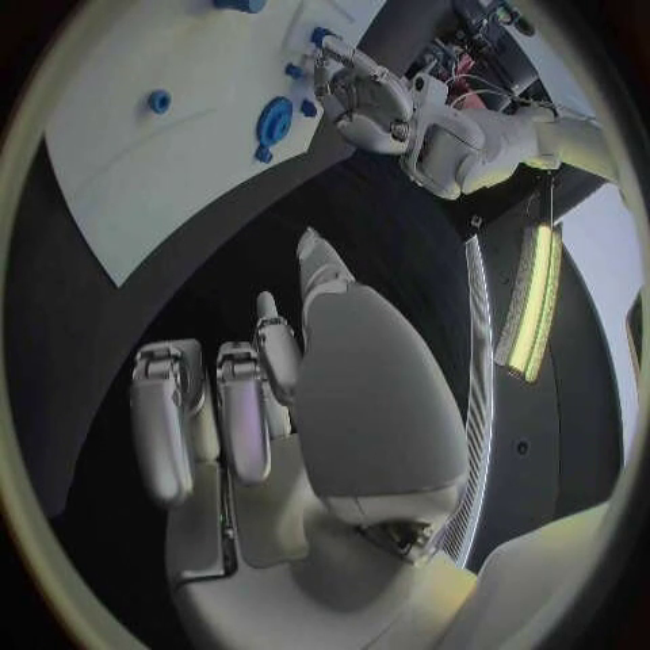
Determine whether the surface at column 252, row 150 is positioned at a distance of less than 370 mm from the camera. Yes or no?
=> Yes.
When you look at this photo, can you tell me which of the two, the surface at column 264, row 150 or the surface at column 247, row 129, is positioned farther away from the camera that took it?
=> The surface at column 264, row 150.
Range to the gear at column 276, row 121 in millimeters? Roughly is fine.
=> 174 mm.
Please tell me the depth of the surface at column 256, row 134 as seen from the camera. Use millimeters. Roughly is fine.
=> 184 mm.
What's the camera depth reading for the surface at column 279, row 123 in millimeters? Roughly is fine.
=> 178 mm.
In this picture, how far from the camera is the surface at column 245, row 132 in millimeters? Roughly is fine.
=> 166 mm.
How long would a straight line from the surface at column 245, row 132 to the surface at column 252, row 150 be in millimeters? Roughly is fine.
=> 37 mm.
How far does the camera sit from the surface at column 160, row 266 in millimeters? Roughly is fine.
=> 186 mm.
